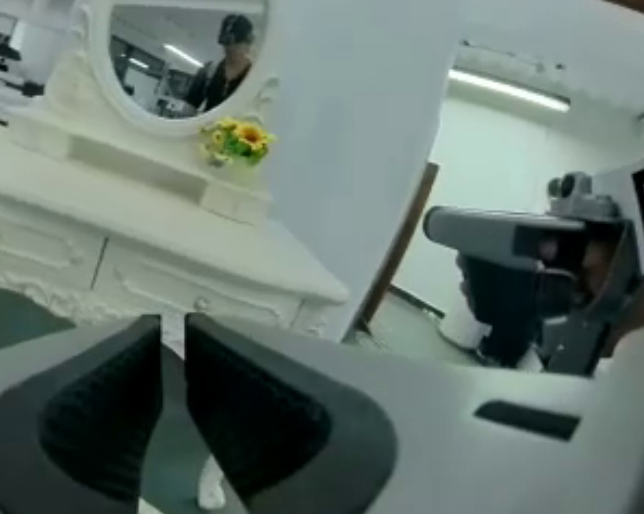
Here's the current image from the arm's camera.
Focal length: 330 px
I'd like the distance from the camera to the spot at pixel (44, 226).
41.6 cm

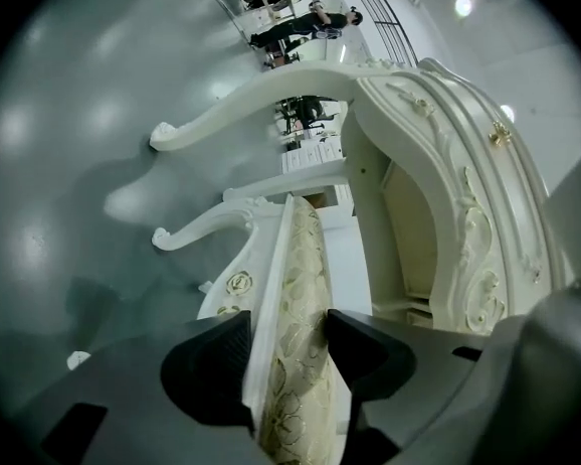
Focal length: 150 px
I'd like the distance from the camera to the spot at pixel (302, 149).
198.9 cm

